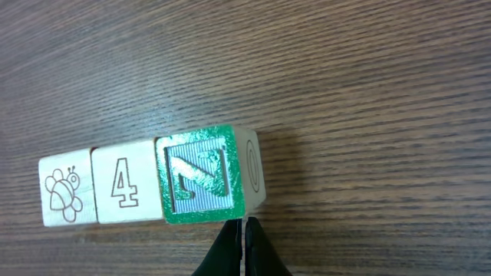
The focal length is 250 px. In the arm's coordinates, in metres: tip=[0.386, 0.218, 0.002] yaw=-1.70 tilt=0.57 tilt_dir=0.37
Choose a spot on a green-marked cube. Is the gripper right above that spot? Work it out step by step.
Green-marked cube: pixel (209, 157)
Going straight down, the gripper lands at: (251, 220)
Gap right in the picture ≈ -0.007 m
Gap up in the picture ≈ 0.027 m
Picture right, in the arm's axes = (cos(yaw), sin(yaw)) = (cos(-1.70), sin(-1.70)) = (-0.129, -0.992)
Picture up, in the arm's axes = (-sin(yaw), cos(yaw)) = (0.992, -0.129)
Move = gap right × picture right + gap up × picture up = -0.007 × (-0.129, -0.992) + 0.027 × (0.992, -0.129) = (0.028, 0.003) m
New position = tip + move = (0.386, 0.218) + (0.028, 0.003) = (0.414, 0.221) m
Distance to move = √(0.028² + 0.003²) = 0.028 m
Lined up (within 0.02 m)? 0.028 ≥ 0.02, so no
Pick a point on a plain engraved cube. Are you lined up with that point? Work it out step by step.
Plain engraved cube: pixel (65, 168)
Going straight down, the gripper lands at: (251, 220)
Gap right in the picture ≈ -0.071 m
Gap up in the picture ≈ 0.022 m
Picture right, in the arm's axes = (cos(yaw), sin(yaw)) = (cos(-1.70), sin(-1.70)) = (-0.129, -0.992)
Picture up, in the arm's axes = (-sin(yaw), cos(yaw)) = (0.992, -0.129)
Move = gap right × picture right + gap up × picture up = -0.071 × (-0.129, -0.992) + 0.022 × (0.992, -0.129) = (0.031, 0.068) m
New position = tip + move = (0.386, 0.218) + (0.031, 0.068) = (0.417, 0.286) m
Distance to move = √(0.031² + 0.068²) = 0.075 m
Lined up (within 0.02 m)? 0.075 ≥ 0.02, so no
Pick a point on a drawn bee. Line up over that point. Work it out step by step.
Drawn bee: pixel (62, 186)
Going straight down, the gripper lands at: (251, 220)
Gap right in the picture ≈ -0.073 m
Gap up in the picture ≈ 0.015 m
Picture right, in the arm's axes = (cos(yaw), sin(yaw)) = (cos(-1.70), sin(-1.70)) = (-0.129, -0.992)
Picture up, in the arm's axes = (-sin(yaw), cos(yaw)) = (0.992, -0.129)
Move = gap right × picture right + gap up × picture up = -0.073 × (-0.129, -0.992) + 0.015 × (0.992, -0.129) = (0.024, 0.070) m
New position = tip + move = (0.386, 0.218) + (0.024, 0.070) = (0.410, 0.288) m
Distance to move = √(0.024² + 0.070²) = 0.074 m
Lined up before the move (within 0.02 m)? 0.074 ≥ 0.02, so no
